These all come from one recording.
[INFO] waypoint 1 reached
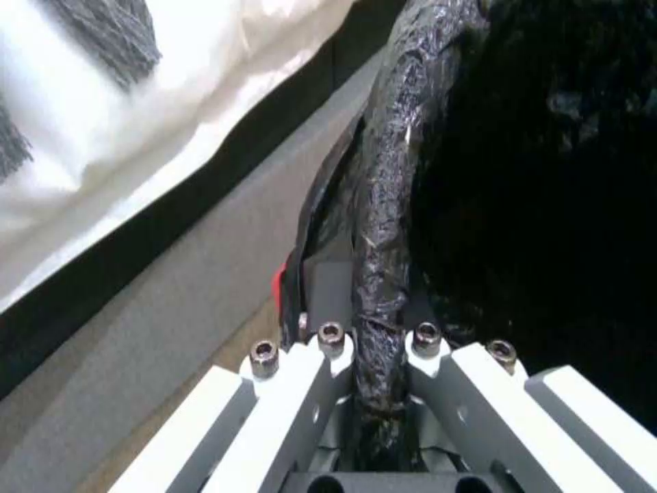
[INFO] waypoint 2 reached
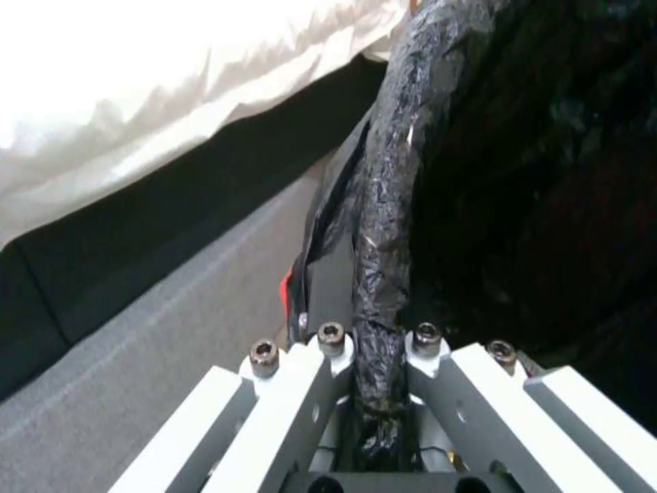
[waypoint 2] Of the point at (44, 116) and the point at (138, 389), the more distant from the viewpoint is the point at (138, 389).
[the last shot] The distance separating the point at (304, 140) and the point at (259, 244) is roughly 15.8 cm.
